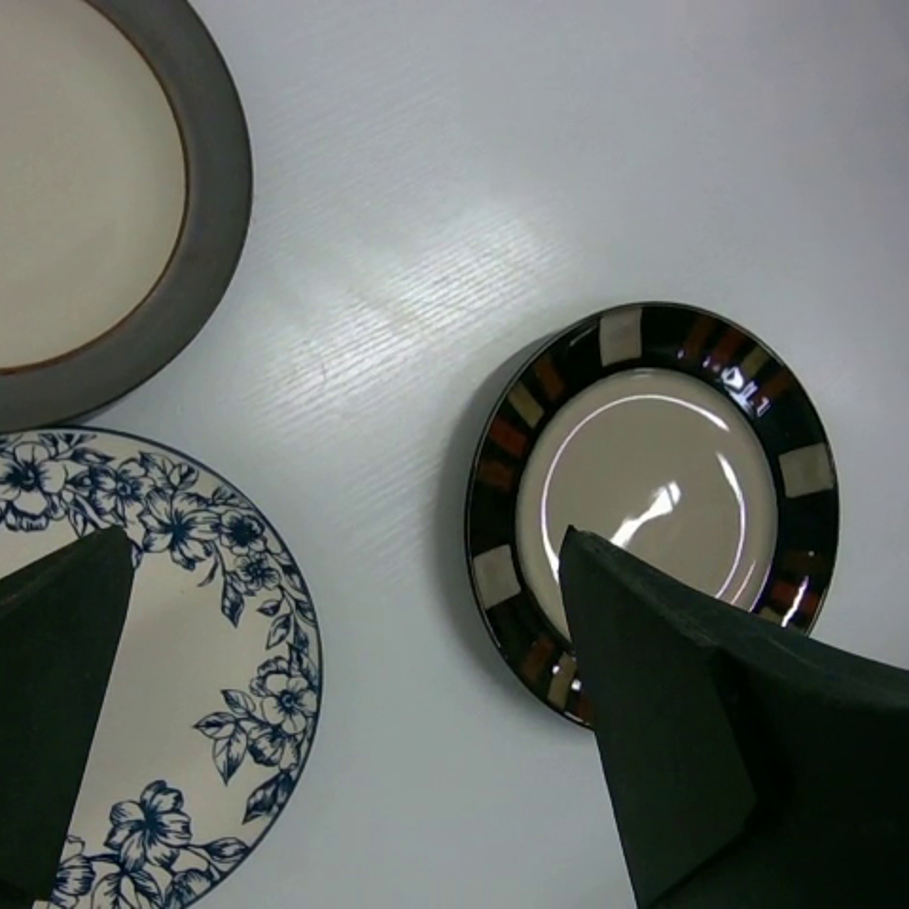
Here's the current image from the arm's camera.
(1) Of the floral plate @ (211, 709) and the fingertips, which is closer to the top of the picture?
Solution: The fingertips.
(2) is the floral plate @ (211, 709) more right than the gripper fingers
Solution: No.
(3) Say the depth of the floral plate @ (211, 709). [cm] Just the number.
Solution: 33.3
